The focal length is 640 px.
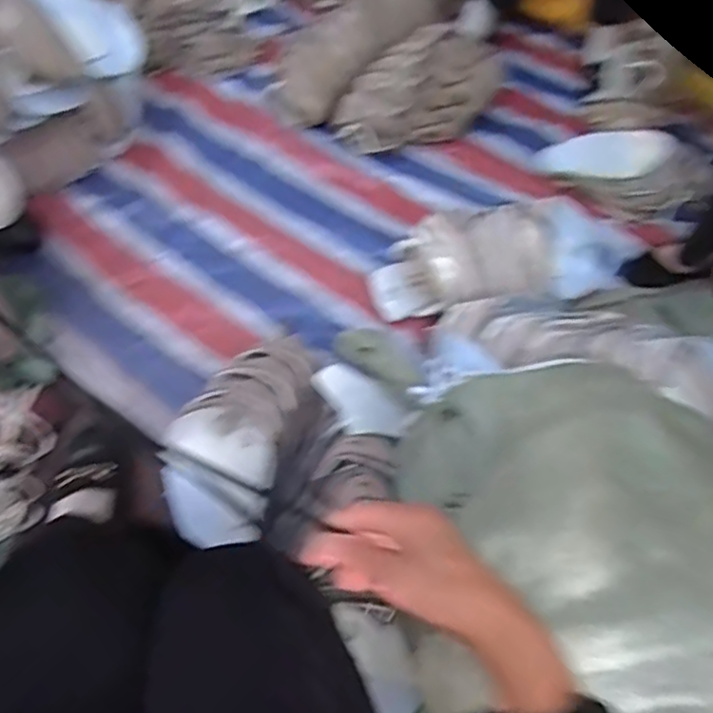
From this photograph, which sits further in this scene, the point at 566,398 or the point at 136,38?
the point at 136,38

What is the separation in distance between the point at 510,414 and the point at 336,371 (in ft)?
0.906

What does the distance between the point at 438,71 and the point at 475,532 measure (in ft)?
3.165

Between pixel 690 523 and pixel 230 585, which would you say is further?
pixel 690 523

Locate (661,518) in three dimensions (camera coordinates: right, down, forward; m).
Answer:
(0.262, 0.139, 0.551)

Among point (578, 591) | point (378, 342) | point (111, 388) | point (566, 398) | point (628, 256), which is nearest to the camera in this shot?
point (578, 591)

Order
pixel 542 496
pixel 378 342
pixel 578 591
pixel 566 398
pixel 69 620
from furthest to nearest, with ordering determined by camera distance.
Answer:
pixel 378 342 > pixel 566 398 > pixel 542 496 > pixel 578 591 > pixel 69 620

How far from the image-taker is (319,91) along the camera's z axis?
131.0 cm

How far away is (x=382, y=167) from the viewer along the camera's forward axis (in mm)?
1365

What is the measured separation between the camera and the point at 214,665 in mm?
419

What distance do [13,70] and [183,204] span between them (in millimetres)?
334

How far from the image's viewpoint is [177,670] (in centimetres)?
42.1

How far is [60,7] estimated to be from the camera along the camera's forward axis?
1.067m

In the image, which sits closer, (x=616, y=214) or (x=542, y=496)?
(x=542, y=496)

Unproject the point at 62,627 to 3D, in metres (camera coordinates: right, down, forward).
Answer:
(-0.202, 0.186, 0.440)

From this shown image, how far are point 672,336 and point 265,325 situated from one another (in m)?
0.662

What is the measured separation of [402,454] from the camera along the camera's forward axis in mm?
806

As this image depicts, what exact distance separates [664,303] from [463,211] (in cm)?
39.1

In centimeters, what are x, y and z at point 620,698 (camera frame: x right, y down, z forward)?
(20.0, 25.8, 48.5)

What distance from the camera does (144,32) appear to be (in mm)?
1417

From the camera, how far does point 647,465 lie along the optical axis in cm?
58.9

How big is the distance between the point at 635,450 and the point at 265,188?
0.935 m

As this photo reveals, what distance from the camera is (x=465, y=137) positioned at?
1.342m
